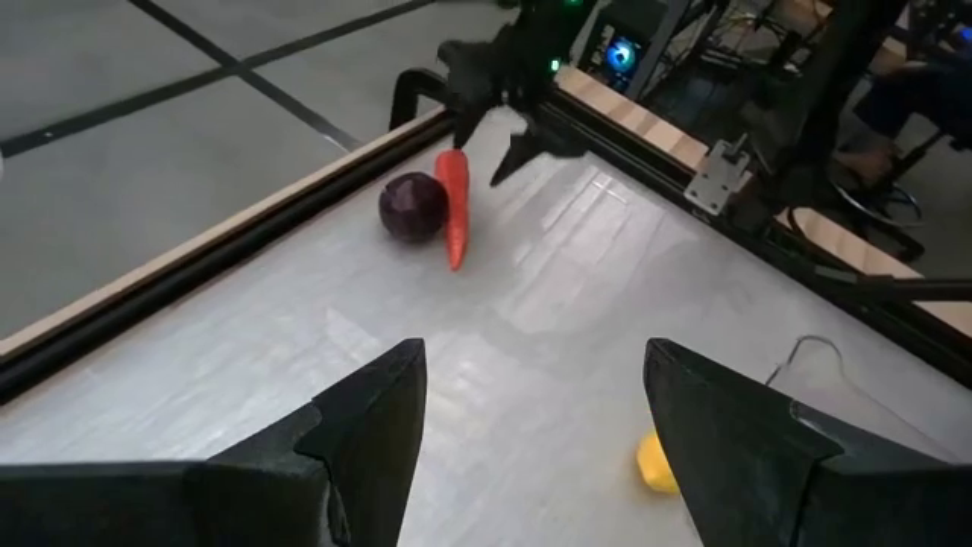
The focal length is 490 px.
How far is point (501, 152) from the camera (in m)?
0.623
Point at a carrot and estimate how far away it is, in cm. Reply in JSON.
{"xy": [450, 161], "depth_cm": 53.3}
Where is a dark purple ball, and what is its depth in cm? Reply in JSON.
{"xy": [413, 202], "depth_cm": 45.9}
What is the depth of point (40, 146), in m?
1.490
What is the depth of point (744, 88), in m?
2.611
